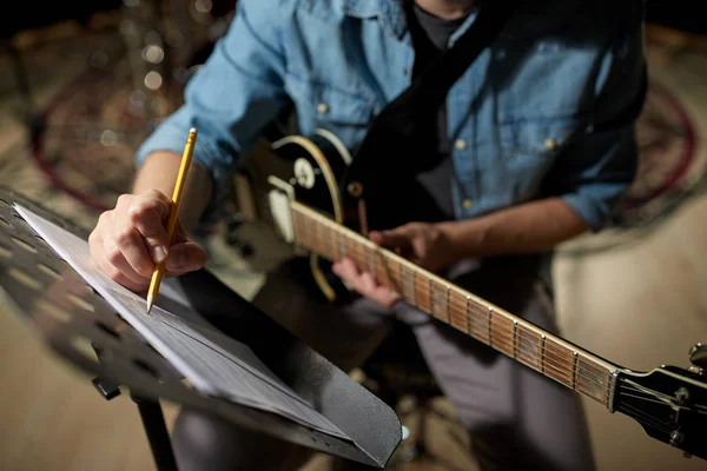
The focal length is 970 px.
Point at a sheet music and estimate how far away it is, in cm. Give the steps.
Pixel: (186, 338)
Edges: (14, 206), (347, 437)
Apparent size = √((347 - 14)² + (437 - 206)²) = 405 px
Physical size ≈ 34.0 cm
Distance = focal length · physical size / apparent size = 970 · 34.0 / 405 = 81.4 cm
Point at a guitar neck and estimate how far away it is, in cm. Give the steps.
Pixel: (461, 307)
Edges: (293, 218), (612, 390)
Apparent size = √((612 - 293)² + (390 - 218)²) = 362 px
Physical size ≈ 38.1 cm
Distance = focal length · physical size / apparent size = 970 · 38.1 / 362 = 102.1 cm
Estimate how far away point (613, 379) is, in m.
0.884
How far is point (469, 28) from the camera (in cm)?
106.4
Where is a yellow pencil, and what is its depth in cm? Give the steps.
Pixel: (173, 214)
Edges: (147, 311), (192, 127)
Apparent size = √((192 - 147)² + (311 - 127)²) = 189 px
Physical size ≈ 17.0 cm
Distance = focal length · physical size / apparent size = 970 · 17.0 / 189 = 87.2 cm
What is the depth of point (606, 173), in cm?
115.6
